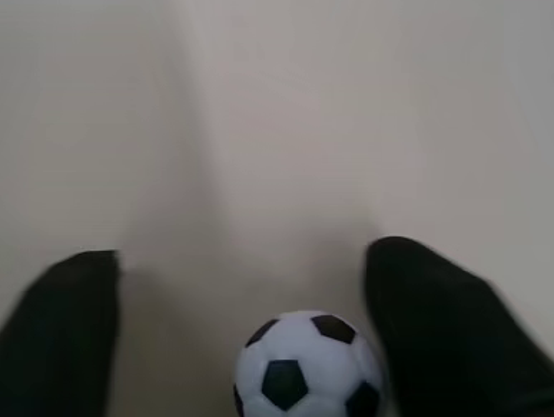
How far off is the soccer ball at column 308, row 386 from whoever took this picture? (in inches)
around 3.1 inches
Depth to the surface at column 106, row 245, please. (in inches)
around 4.1 inches
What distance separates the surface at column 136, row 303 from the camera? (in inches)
around 3.9 inches
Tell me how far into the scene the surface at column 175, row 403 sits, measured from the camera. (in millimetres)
around 90 millimetres
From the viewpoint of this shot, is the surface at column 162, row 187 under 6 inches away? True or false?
true
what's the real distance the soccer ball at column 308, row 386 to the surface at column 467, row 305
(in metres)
around 0.024 metres
